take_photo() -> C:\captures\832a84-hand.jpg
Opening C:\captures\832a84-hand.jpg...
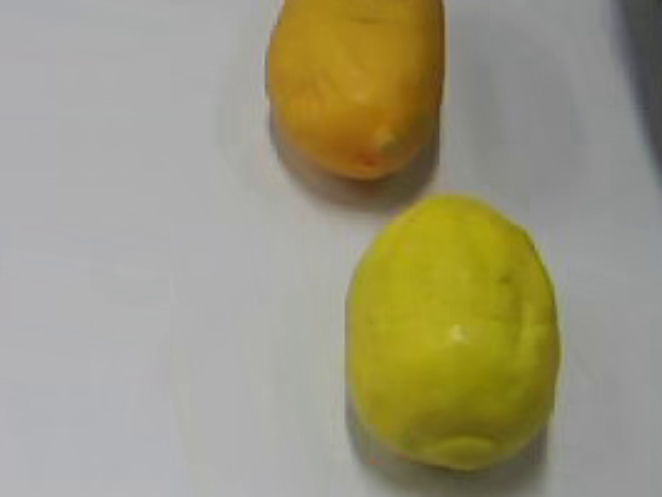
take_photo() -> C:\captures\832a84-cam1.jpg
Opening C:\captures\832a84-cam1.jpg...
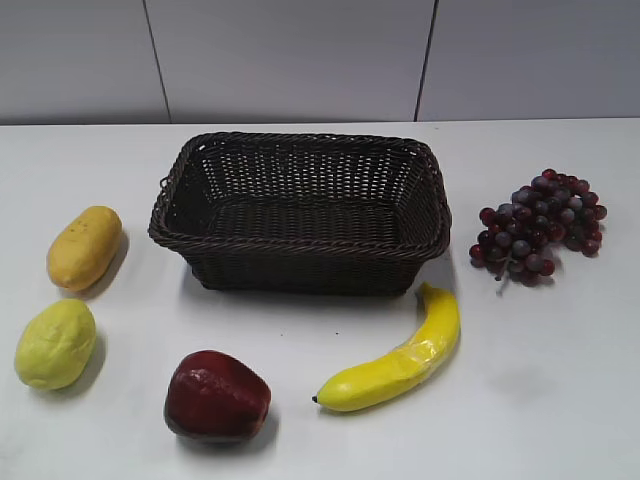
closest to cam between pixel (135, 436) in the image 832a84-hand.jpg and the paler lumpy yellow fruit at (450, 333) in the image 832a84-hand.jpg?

the paler lumpy yellow fruit at (450, 333) in the image 832a84-hand.jpg

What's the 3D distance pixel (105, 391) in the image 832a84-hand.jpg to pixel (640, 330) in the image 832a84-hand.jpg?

16.2 centimetres

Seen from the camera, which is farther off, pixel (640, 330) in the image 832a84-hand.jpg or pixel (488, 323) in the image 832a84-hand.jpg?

pixel (640, 330) in the image 832a84-hand.jpg

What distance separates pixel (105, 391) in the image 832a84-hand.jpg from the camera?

36.1 centimetres

